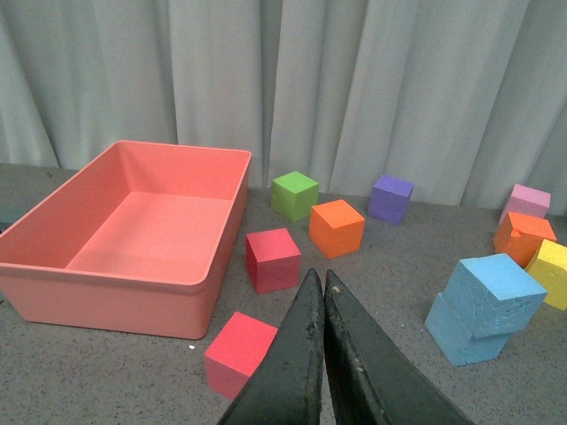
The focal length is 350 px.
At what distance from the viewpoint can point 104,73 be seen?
641 mm

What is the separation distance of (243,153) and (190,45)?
19.7cm

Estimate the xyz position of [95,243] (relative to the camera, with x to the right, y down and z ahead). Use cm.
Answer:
(-29.0, 3.9, 54.2)

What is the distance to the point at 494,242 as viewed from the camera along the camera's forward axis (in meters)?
0.599

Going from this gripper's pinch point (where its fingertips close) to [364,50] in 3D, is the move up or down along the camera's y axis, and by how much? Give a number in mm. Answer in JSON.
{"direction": "up", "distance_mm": 279}

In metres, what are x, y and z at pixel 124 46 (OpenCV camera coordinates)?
(-0.268, -0.289, 0.591)

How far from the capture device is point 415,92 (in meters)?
0.599

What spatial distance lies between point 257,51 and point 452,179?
1.408 ft

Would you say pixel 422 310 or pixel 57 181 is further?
pixel 57 181

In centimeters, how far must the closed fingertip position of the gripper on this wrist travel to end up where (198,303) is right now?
28.9

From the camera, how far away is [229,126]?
65.7 centimetres

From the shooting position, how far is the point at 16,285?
370 millimetres

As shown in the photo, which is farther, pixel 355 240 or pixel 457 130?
pixel 457 130

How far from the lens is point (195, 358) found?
1.276 feet

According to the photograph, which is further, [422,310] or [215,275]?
[422,310]

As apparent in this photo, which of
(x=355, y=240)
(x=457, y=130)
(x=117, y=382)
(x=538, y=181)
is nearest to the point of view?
(x=117, y=382)

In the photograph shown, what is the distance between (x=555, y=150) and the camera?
0.642m

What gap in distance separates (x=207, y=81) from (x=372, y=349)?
2.047 ft

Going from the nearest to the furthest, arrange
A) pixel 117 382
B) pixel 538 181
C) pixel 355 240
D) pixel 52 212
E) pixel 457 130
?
1. pixel 117 382
2. pixel 52 212
3. pixel 355 240
4. pixel 457 130
5. pixel 538 181

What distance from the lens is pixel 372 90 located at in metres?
0.582

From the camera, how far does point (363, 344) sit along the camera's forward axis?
0.228 ft

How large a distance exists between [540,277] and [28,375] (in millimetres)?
635

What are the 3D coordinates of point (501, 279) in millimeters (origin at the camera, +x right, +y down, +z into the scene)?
(220, 62, 352)

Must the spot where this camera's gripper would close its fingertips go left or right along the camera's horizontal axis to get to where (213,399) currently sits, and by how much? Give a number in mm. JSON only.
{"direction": "left", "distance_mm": 80}

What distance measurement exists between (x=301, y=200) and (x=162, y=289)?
1.041 feet

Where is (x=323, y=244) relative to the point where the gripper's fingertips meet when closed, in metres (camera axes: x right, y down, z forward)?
(0.053, 0.024, 0.449)

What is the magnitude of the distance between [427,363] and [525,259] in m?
0.276
